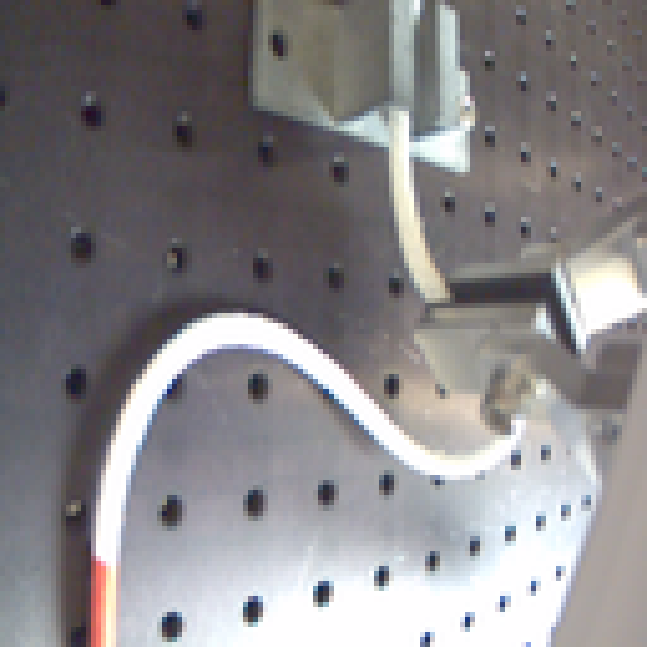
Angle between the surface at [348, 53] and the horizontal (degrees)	89
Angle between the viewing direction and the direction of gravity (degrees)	35
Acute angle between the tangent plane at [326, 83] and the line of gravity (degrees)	87
